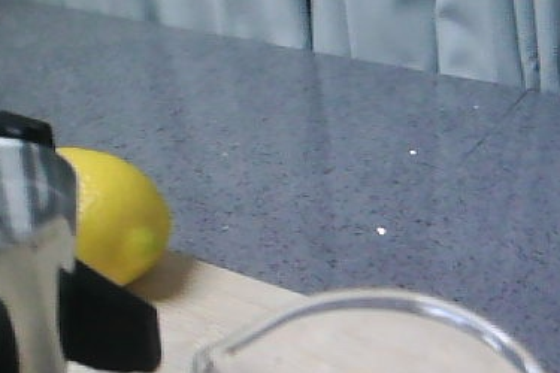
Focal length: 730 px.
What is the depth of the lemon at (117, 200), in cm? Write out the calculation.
Real size ~ 5.7 cm
Edges: (109, 155), (131, 280)
Apparent size = sqrt((131 - 109)**2 + (280 - 155)**2) = 127 px
Depth = focal length * real size / apparent size = 730 * 5.7 / 127 = 32.8 cm
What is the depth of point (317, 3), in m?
0.635
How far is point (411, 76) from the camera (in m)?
0.607
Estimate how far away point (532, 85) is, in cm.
57.7
